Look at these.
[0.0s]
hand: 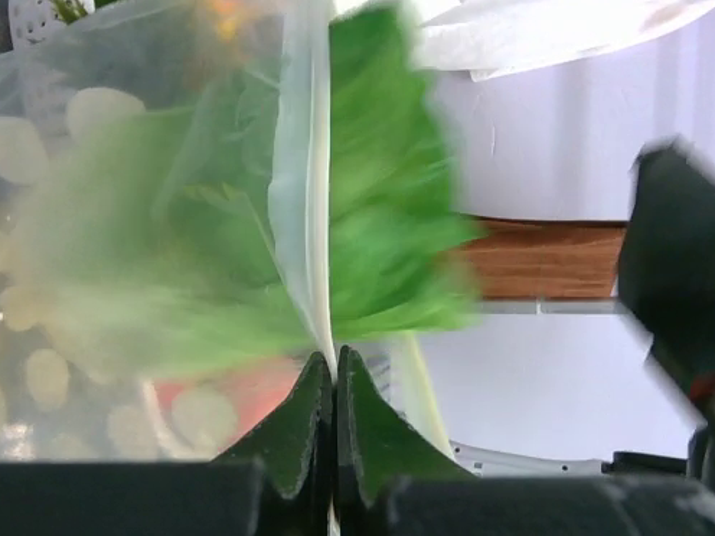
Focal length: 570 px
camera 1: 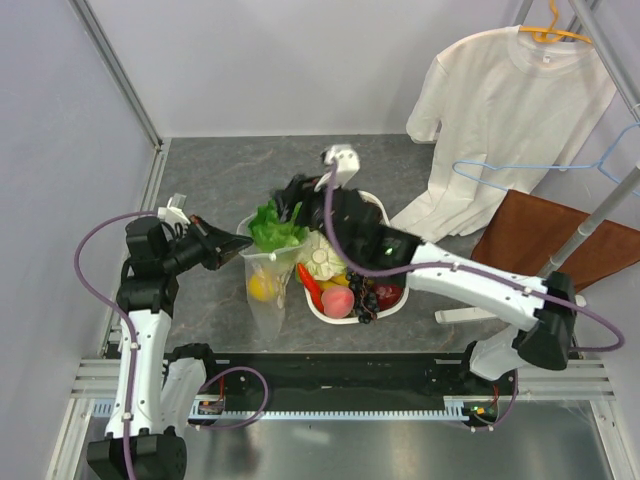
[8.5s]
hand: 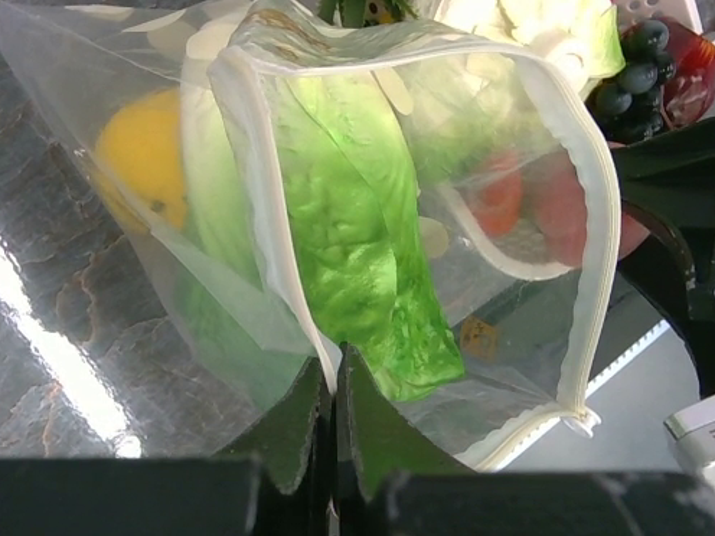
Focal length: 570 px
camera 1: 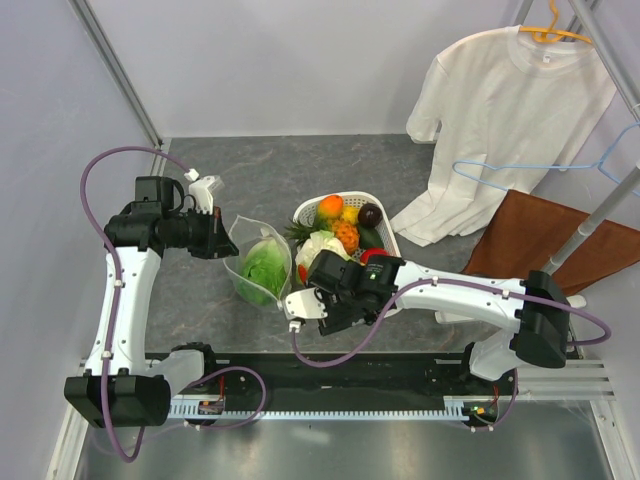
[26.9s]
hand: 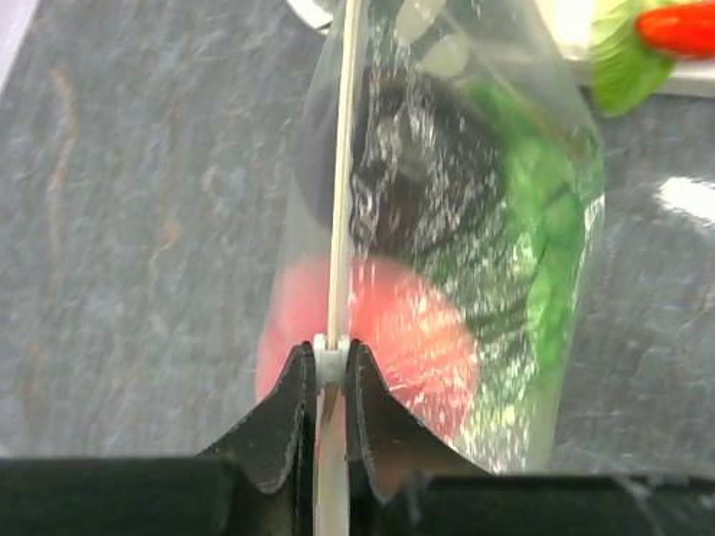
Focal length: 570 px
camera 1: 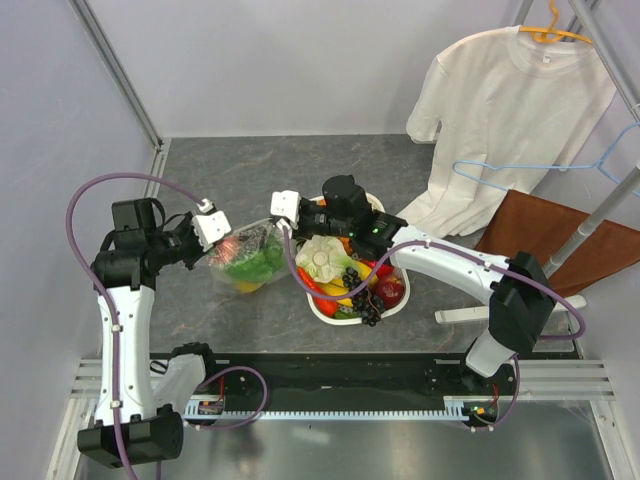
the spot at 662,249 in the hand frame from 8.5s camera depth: 33 cm
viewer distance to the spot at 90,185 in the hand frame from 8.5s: 31 cm
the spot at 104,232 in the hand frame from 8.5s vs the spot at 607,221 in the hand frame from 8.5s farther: The spot at 104,232 in the hand frame from 8.5s
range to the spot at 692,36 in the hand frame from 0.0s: 78 cm
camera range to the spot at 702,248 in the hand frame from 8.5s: 23 cm
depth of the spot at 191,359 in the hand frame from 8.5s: 35 cm
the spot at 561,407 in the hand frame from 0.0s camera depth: 86 cm
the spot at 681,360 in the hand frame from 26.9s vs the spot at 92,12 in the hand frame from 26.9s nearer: The spot at 681,360 in the hand frame from 26.9s
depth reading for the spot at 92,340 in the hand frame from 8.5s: 32 cm
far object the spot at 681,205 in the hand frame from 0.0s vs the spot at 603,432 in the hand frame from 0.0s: The spot at 603,432 in the hand frame from 0.0s
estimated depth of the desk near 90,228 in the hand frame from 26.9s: 50 cm
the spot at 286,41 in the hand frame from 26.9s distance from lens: 45 cm
